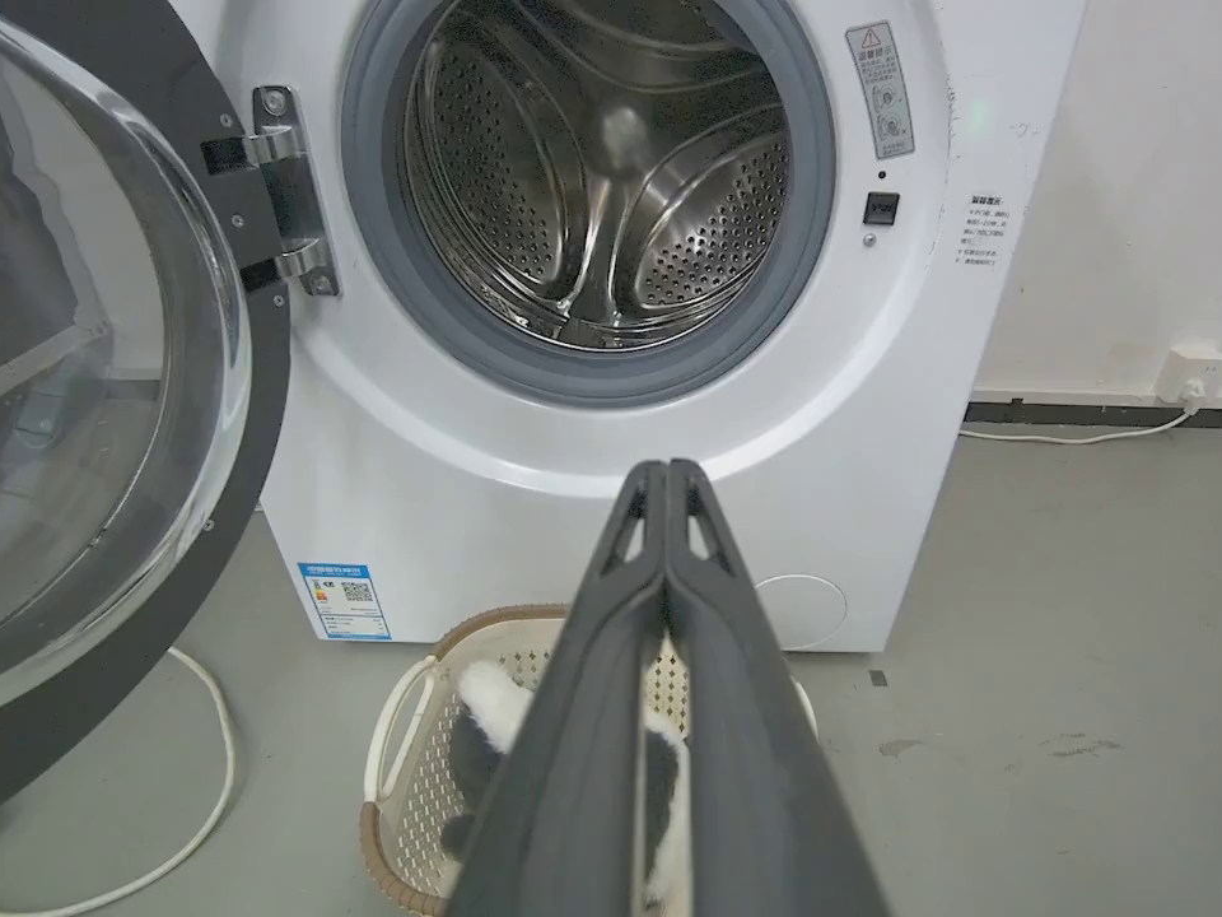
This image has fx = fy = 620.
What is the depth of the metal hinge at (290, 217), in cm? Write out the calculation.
Real size ≈ 13.8 cm
Edge pixels: (260, 87), (308, 292)
Size in the image = sqrt((308 - 260)^2 + (292 - 87)^2) = 211 px
Distance from the camera = focal length * real size / size in the image = 620 * 13.8 / 211 = 40.5 cm
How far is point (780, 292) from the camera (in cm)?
47.3
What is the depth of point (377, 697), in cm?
63.7
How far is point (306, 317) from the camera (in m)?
0.48
